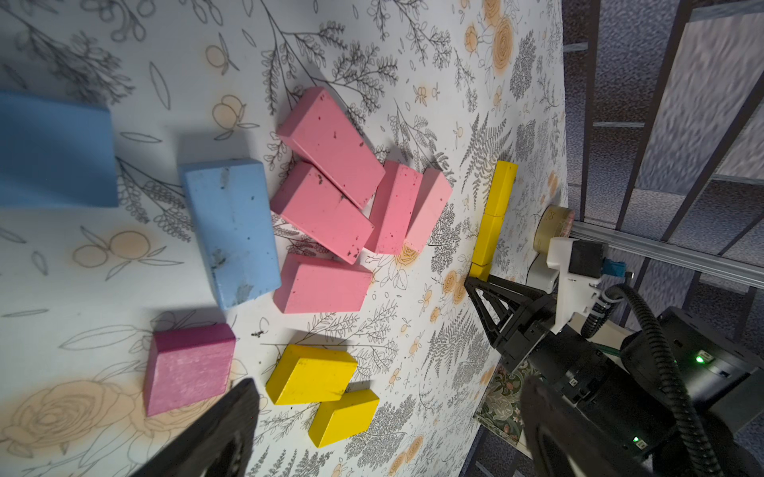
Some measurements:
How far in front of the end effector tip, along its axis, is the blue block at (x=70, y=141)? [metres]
0.017 metres
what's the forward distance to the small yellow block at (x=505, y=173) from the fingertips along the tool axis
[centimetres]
24.3 centimetres
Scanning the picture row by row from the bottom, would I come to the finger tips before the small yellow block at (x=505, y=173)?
yes
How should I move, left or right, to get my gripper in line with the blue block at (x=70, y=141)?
left
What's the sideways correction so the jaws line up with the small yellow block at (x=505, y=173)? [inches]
5.4 inches to the right
